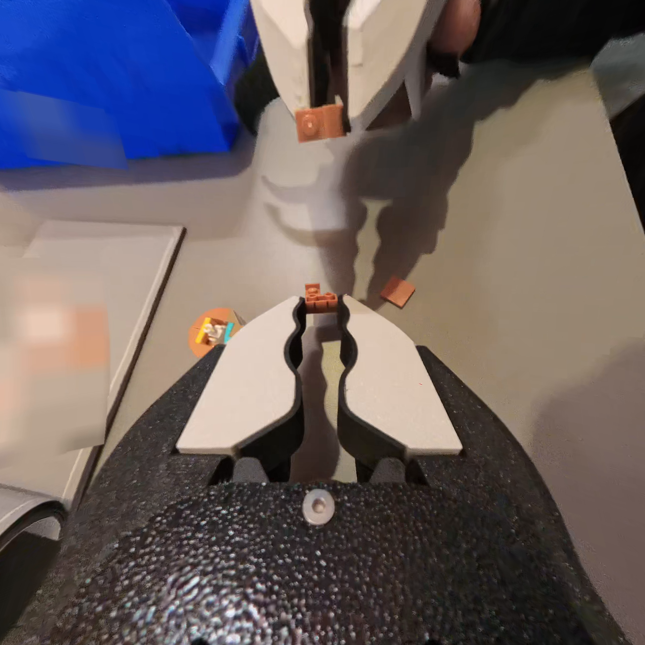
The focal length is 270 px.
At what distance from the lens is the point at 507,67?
0.747 ft

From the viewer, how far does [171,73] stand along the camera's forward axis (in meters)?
0.172

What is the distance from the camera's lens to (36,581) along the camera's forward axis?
13.5cm

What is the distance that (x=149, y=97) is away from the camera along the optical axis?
18.8 centimetres

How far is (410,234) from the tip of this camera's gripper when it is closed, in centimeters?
8.6

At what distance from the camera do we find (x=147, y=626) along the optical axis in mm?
37

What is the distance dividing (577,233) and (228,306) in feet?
0.739

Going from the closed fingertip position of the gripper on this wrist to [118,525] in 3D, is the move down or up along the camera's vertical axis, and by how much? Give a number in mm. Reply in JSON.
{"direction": "down", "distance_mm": 48}

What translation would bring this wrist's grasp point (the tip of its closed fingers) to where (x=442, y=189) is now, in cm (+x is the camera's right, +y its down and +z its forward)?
(8.6, -8.3, 4.9)

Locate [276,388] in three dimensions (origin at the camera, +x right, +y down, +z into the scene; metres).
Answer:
(-0.013, 0.019, 0.077)

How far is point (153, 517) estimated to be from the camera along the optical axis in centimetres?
4.7

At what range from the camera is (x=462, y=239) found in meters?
0.176

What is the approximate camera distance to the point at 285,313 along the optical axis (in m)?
0.111

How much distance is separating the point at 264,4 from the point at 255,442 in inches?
5.07

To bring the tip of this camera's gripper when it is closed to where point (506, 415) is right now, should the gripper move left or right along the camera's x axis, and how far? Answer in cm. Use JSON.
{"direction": "right", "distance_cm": 9.4}

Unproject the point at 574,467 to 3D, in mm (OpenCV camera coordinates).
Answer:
(117, 68, 126)

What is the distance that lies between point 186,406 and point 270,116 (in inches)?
10.59

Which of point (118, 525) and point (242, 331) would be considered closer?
point (118, 525)

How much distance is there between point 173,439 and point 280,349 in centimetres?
3.9

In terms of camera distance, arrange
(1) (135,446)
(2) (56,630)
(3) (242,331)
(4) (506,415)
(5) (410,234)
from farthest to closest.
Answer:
(5) (410,234), (4) (506,415), (3) (242,331), (1) (135,446), (2) (56,630)

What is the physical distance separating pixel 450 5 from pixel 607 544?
216mm

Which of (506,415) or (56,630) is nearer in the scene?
(56,630)

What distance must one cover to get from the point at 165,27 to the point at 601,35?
0.317 metres

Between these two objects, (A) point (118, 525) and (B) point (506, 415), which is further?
(B) point (506, 415)

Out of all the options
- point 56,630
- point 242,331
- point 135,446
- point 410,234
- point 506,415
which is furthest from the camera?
point 410,234

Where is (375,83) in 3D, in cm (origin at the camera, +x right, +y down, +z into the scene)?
(1.5, -6.8, 7.6)

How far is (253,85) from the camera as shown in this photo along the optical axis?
0.147m
